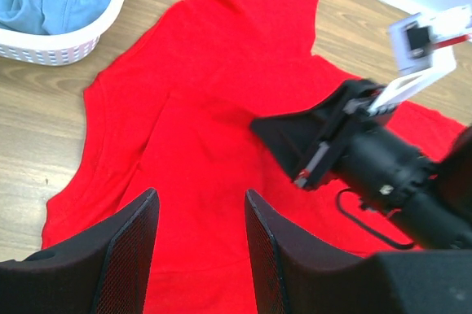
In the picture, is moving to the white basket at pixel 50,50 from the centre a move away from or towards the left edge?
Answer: towards
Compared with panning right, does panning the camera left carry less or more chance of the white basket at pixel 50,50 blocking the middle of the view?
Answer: more
